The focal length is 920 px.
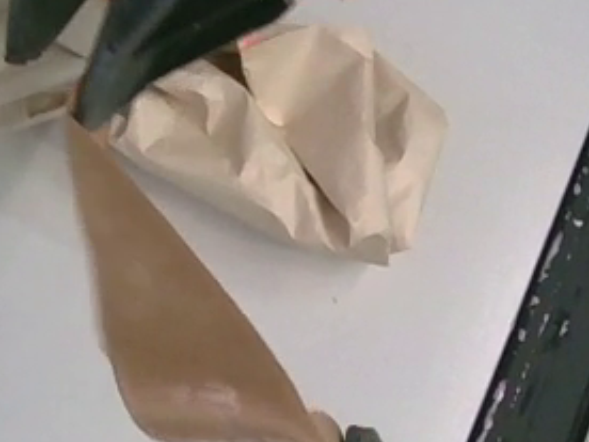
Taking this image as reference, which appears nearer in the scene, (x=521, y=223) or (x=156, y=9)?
(x=156, y=9)

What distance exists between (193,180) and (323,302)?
0.08 m

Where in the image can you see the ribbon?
(180, 342)

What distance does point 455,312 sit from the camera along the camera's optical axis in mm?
431

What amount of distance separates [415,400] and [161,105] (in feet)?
0.56

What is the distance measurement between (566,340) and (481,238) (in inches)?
2.53

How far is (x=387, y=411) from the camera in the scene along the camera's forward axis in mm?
413

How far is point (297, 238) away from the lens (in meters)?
0.39

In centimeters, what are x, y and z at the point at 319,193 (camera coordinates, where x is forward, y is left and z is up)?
(39.2, -1.1, 1.1)

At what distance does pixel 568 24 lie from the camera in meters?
0.48

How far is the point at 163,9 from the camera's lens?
0.876 ft

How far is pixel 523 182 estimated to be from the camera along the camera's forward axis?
17.88 inches

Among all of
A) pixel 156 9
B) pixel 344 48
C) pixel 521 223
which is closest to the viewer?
pixel 156 9

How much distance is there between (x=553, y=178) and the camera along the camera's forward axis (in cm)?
45.6

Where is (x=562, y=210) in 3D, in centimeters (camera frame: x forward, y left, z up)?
(45.2, -13.3, 0.5)

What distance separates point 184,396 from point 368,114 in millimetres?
272

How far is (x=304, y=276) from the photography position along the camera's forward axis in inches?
16.82

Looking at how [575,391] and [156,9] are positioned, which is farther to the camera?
[575,391]
